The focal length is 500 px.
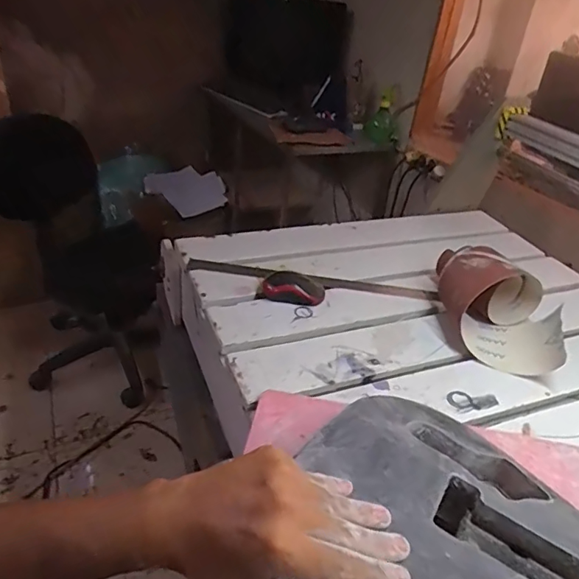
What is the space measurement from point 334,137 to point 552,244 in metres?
0.684

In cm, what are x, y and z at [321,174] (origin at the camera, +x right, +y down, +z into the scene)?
(10.4, -37.5, 161.3)

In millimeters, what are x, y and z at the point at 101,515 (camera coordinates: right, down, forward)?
(-127, 152, 335)

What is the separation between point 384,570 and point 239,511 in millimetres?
94

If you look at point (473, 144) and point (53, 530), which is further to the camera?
point (473, 144)

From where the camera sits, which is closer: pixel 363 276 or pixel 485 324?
pixel 485 324

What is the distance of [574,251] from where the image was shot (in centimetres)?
109.3

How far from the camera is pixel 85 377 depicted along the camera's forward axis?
5.215ft

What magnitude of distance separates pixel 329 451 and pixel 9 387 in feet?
4.865

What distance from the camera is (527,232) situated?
1195 millimetres

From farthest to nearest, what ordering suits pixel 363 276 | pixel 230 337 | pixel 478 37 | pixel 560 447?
1. pixel 478 37
2. pixel 363 276
3. pixel 230 337
4. pixel 560 447

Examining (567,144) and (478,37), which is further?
(478,37)

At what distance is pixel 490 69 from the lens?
2297 mm

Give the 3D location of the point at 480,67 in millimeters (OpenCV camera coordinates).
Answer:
(882, -1025, 2292)

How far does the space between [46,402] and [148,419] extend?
0.309 meters

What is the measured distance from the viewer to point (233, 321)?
2.287ft

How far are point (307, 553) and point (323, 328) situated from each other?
0.442 m

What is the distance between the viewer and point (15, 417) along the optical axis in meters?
1.493

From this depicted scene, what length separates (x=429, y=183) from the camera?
1.424 meters

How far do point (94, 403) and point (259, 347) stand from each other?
107.9cm

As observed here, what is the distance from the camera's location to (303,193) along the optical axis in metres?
1.687

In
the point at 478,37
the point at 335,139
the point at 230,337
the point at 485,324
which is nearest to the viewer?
the point at 230,337

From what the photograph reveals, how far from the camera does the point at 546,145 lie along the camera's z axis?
1044 millimetres
